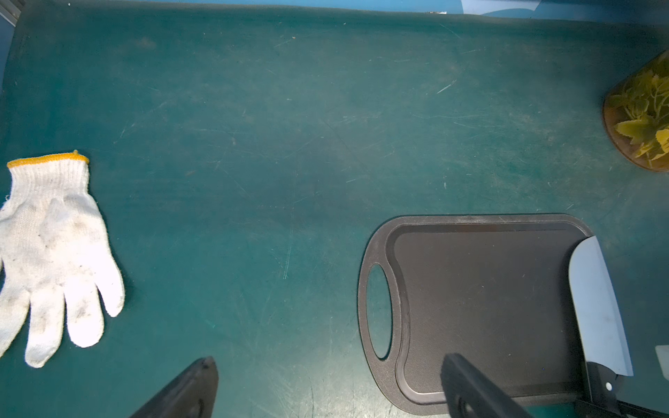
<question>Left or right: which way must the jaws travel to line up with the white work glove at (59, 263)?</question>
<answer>left</answer>
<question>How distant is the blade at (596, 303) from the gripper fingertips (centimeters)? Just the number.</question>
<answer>37.6</answer>
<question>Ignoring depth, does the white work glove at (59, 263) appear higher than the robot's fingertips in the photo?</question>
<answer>yes</answer>
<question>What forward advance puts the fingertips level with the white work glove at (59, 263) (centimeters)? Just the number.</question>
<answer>13.7</answer>
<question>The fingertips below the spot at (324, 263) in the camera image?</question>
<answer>yes</answer>
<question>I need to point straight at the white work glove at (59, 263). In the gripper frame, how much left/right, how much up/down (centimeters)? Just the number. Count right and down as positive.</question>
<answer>[-28.4, 5.9]</answer>
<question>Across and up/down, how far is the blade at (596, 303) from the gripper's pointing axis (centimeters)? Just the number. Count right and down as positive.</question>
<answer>[32.2, 12.4]</answer>
